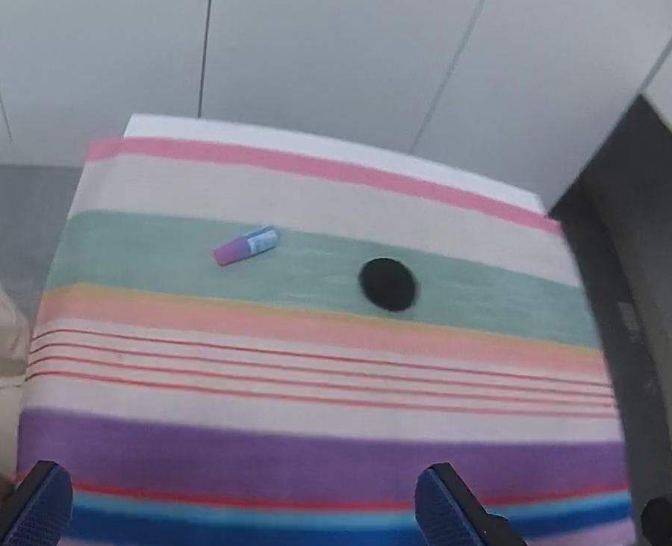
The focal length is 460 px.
Q1. The surface at (168, 178) vs the surface at (420, 463), which is nearer the lens?
A1. The surface at (420, 463)

Q2. I want to know how far the surface at (616, 346) is from the camera.
A2. 120.1 cm

Q3. Please tell me the depth of the surface at (275, 273) as seen from the camera.
A3. 39.2 cm

Q4. What's the distance from my viewpoint to the surface at (31, 330)?
A4. 30.9 cm

Q5. distance camera the surface at (285, 255)
A5. 40.7 cm

Q6. How far does the camera sit from the surface at (101, 208)?
A6. 38.1 cm

